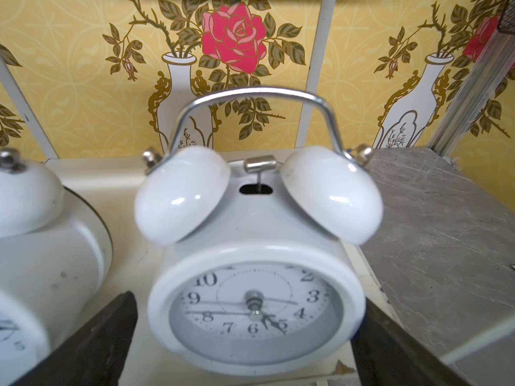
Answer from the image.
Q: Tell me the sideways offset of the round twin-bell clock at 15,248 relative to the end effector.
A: Probably 0.078 m to the left.
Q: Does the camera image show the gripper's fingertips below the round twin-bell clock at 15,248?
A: Yes.
